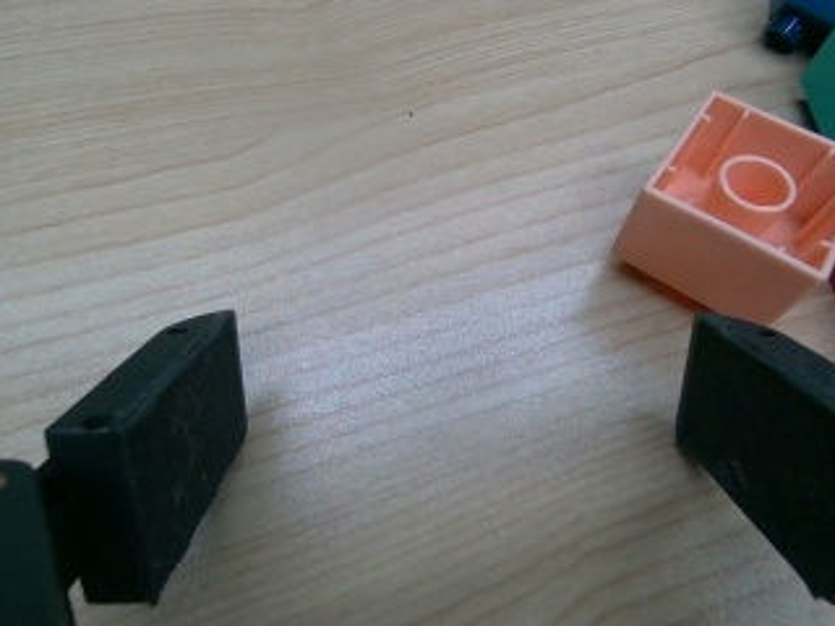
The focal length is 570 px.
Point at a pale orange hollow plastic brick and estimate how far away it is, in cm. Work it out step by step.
Location: (739, 220)
Edges: (700, 302), (789, 122)
Apparent span = √((789 - 700)² + (302 - 122)²) = 201 px
Real span ≈ 3.7 cm
Distance = focal length · real span / apparent span = 570 · 3.7 / 201 = 10.5 cm
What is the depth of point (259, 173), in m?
0.131
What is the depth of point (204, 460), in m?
0.076
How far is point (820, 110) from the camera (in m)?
0.131
